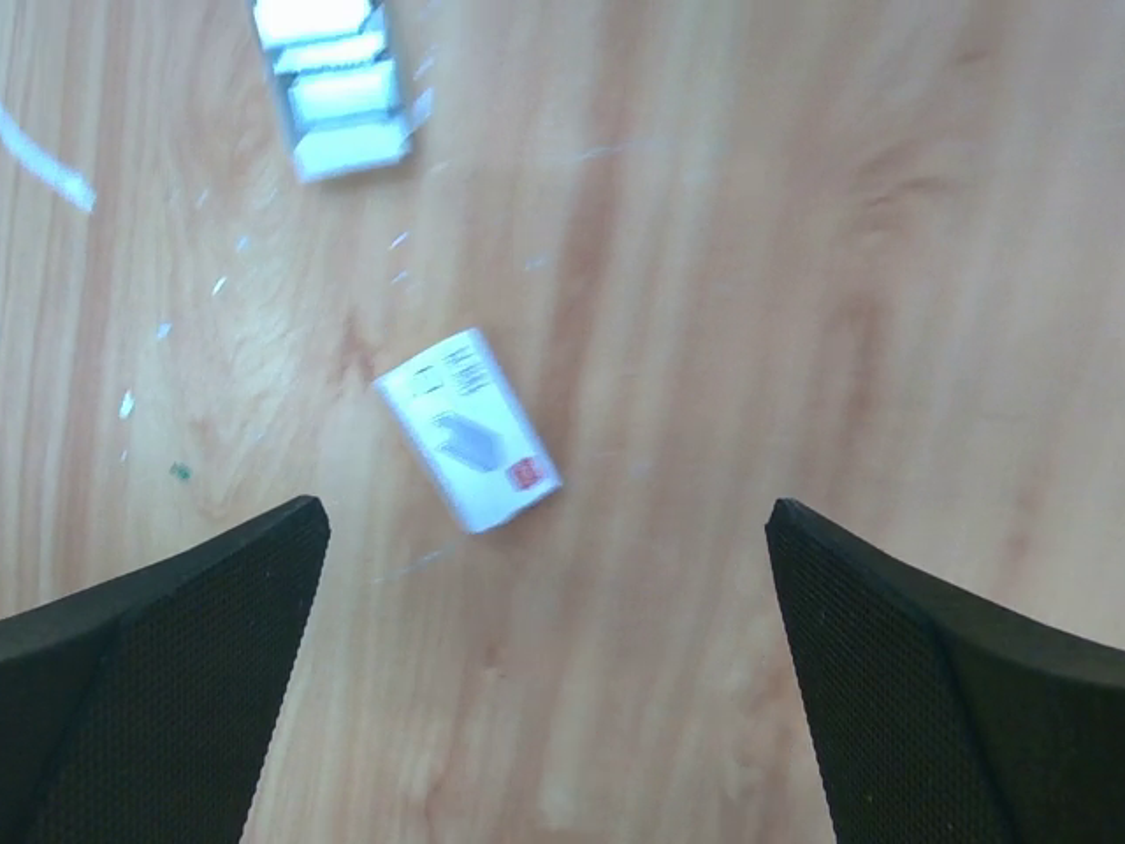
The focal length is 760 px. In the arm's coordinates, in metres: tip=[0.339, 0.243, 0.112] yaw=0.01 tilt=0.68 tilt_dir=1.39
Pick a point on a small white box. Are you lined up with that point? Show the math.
Small white box: pixel (449, 396)
Going straight down, the gripper lands at: (516, 431)
Error right in the image ~ -0.020 m
Error up in the image ~ 0.011 m
Image right, in the arm's axes = (cos(yaw), sin(yaw)) = (cos(0.01), sin(0.01)) = (1.000, 0.010)
Image up, in the arm's axes = (-sin(yaw), cos(yaw)) = (-0.010, 1.000)
Move = error right * image right + error up * image up = -0.020 * (1.000, 0.010) + 0.011 * (-0.010, 1.000) = (-0.020, 0.011) m
Goal = tip + move = (0.339, 0.243) + (-0.020, 0.011) = (0.319, 0.254) m
Length of the move = sqrt((-0.020)**2 + 0.011**2) = 0.023 m
Lined up (within 0.02 m)? 0.023 >= 0.02, so no
